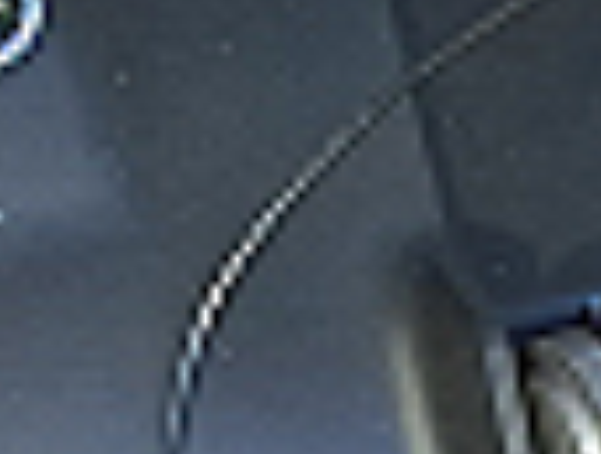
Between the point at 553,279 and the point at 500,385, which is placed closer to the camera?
the point at 500,385

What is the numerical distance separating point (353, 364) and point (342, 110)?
0.368 ft

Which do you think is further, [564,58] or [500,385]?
[564,58]

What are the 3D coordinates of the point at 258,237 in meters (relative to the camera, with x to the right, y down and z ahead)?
(-0.016, 0.005, 0.407)

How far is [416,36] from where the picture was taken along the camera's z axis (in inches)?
18.85

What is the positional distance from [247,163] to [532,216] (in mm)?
138

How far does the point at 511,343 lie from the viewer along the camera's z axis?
0.369 metres

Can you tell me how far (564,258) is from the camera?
1.449ft

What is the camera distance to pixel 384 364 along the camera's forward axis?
0.395 metres

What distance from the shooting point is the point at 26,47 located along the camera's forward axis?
415 millimetres

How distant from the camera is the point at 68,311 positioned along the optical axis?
0.395 metres

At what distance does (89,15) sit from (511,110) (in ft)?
0.642

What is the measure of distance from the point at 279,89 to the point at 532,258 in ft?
0.455

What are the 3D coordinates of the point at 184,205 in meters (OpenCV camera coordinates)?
(-0.046, -0.008, 0.409)

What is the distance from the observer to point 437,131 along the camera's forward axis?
18.09 inches

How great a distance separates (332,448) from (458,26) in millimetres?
225

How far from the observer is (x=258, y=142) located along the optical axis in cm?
42.0

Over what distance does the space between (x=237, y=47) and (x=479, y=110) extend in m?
0.121

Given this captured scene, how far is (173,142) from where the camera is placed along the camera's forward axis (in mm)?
416

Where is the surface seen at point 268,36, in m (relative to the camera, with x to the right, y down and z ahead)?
(-0.011, -0.081, 0.433)
